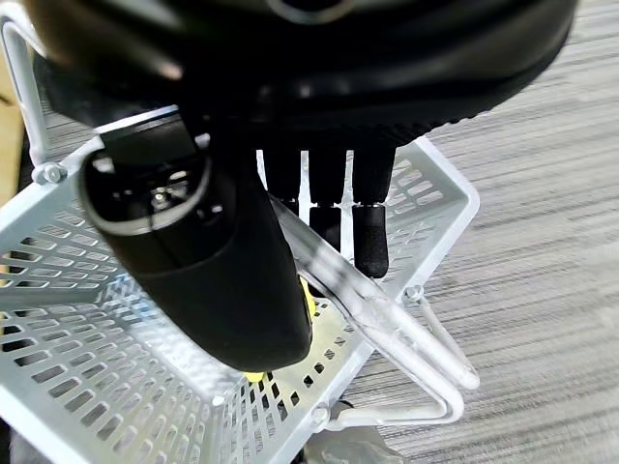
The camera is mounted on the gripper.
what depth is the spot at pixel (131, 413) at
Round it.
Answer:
24 centimeters.
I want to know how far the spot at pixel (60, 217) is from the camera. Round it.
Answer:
24 centimeters.
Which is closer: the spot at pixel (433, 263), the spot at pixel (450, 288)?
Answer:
The spot at pixel (433, 263).
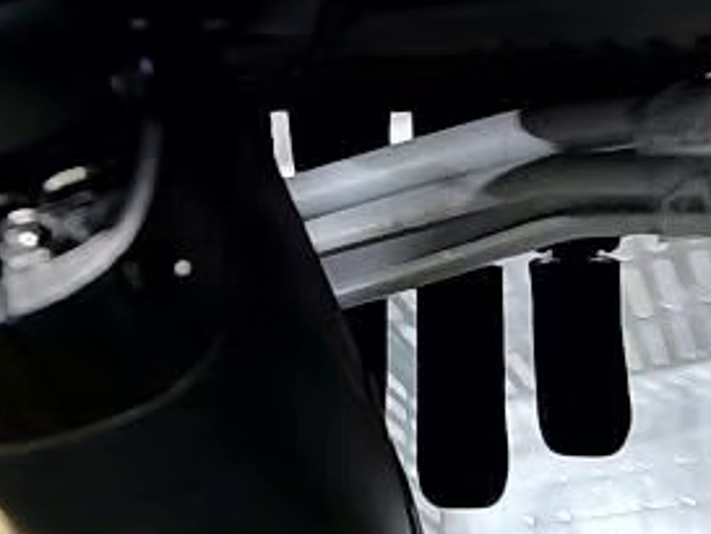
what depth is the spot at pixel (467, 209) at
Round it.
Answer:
9 centimeters.
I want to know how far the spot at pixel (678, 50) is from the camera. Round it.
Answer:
6 centimeters.
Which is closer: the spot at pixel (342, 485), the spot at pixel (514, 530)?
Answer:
The spot at pixel (342, 485).
